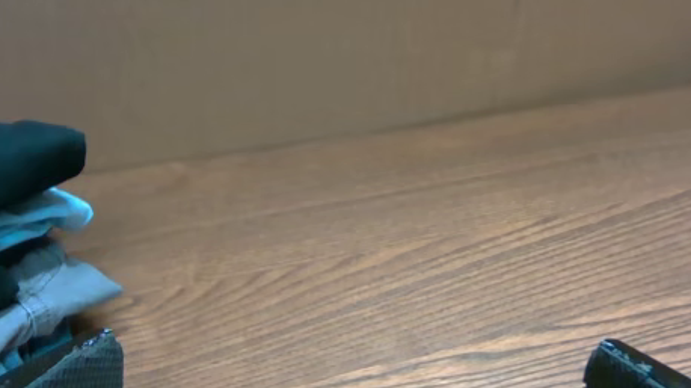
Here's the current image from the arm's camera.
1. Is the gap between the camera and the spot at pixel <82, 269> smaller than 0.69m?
yes
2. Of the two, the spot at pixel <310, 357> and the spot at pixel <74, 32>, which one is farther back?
the spot at pixel <74, 32>
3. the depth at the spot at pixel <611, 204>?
roughly 0.460m
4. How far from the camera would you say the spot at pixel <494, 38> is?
roughly 0.614m
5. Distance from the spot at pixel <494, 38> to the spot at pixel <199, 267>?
roughly 0.451m
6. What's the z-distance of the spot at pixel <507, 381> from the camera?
roughly 0.296m
